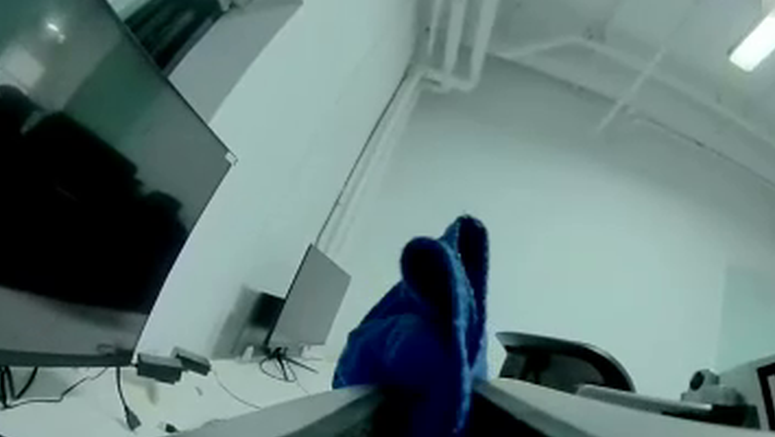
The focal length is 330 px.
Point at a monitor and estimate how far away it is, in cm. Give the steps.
Location: (319, 285)
Edge pixels: (294, 346), (330, 261)
Apparent size = √((330 − 294)² + (346 − 261)²) = 92 px
Physical size ≈ 35.0 cm
Depth = focal length × physical size / apparent size = 330 × 35.0 / 92 = 125.5 cm
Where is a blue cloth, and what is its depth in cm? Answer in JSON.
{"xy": [422, 341], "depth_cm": 8.9}
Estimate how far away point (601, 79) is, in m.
2.306
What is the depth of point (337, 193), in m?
1.741
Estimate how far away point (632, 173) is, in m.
2.399
